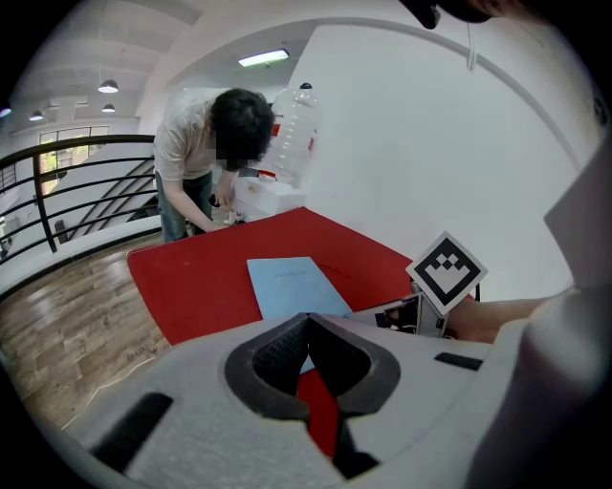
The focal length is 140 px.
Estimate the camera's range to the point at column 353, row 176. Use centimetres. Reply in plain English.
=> From where the picture was taken, the point at column 353, row 176 is about 68.4 cm away.
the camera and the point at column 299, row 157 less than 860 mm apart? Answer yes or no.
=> yes
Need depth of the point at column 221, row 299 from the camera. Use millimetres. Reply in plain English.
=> From the viewpoint of this photo, the point at column 221, row 299 is 189 mm away.
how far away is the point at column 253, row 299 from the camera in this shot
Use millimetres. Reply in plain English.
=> The camera sees the point at column 253, row 299 at a depth of 211 mm.
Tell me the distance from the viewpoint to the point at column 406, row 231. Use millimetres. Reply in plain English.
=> The point at column 406, row 231 appears at a camera distance of 658 mm.
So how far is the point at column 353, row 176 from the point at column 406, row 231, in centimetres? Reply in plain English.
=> As the crow flies, the point at column 353, row 176 to the point at column 406, row 231 is 39.9 cm.
